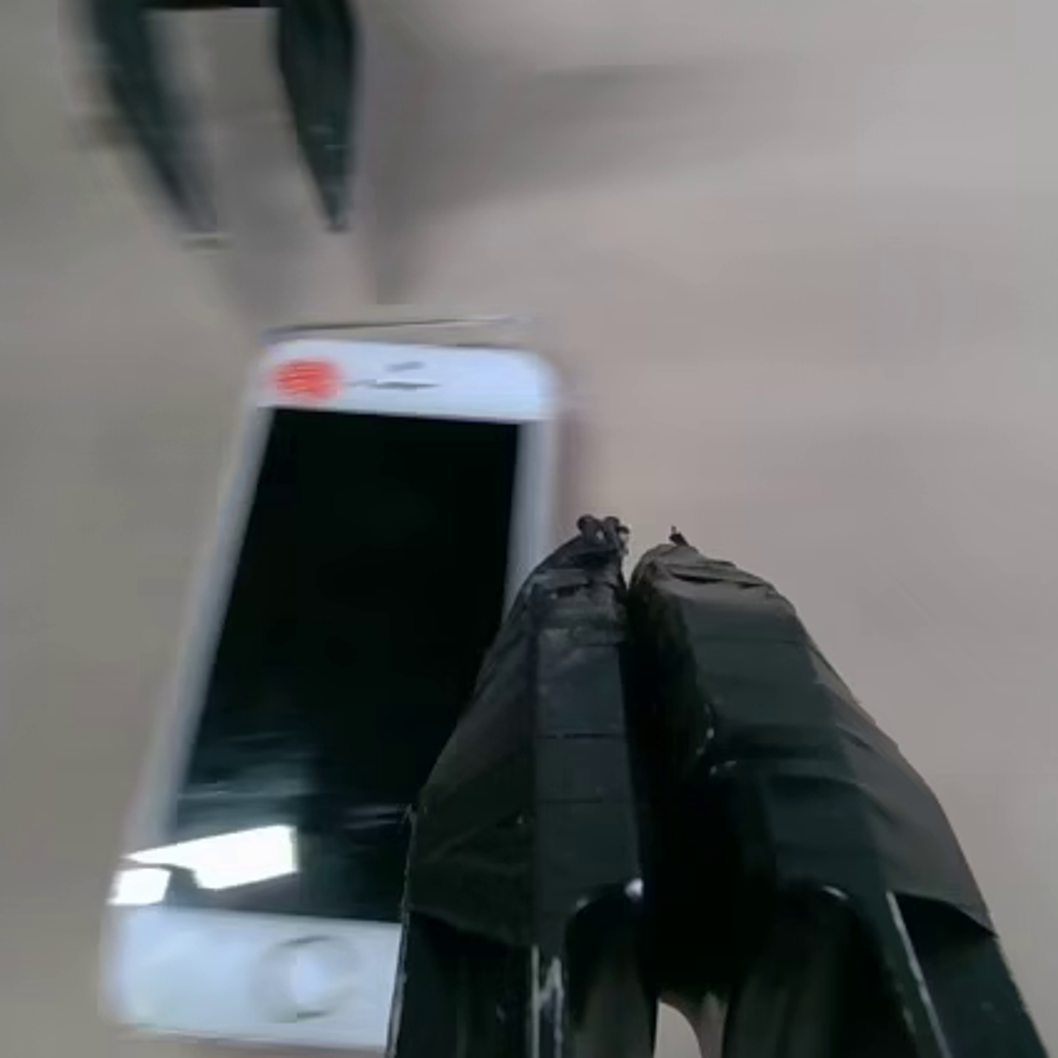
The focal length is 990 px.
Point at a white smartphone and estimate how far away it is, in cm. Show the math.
Pixel: (340, 689)
Edge pixels: (239, 1040), (434, 348)
Size in the image = sqrt((434 - 239)^2 + (1040 - 348)^2) = 719 px
Actual size ≈ 12.1 cm
Distance from the camera = focal length * actual size / size in the image = 990 * 12.1 / 719 = 16.7 cm
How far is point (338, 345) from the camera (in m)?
0.193
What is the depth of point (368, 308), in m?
0.197
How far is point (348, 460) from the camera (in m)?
0.181
